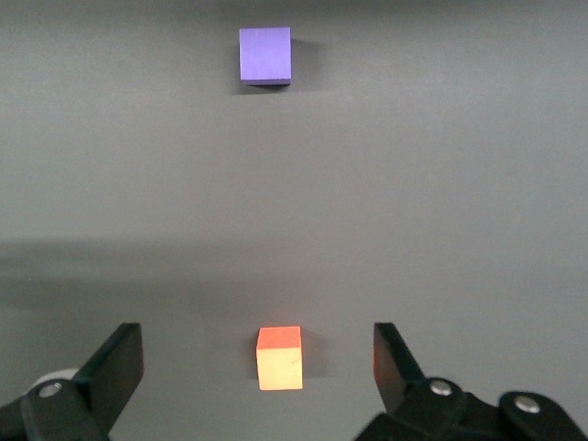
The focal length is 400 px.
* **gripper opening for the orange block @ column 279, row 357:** 6.4 centimetres.
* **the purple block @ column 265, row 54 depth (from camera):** 47.8 centimetres.
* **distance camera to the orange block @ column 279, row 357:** 54.4 centimetres.
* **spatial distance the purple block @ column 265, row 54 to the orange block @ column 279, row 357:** 40.1 centimetres.
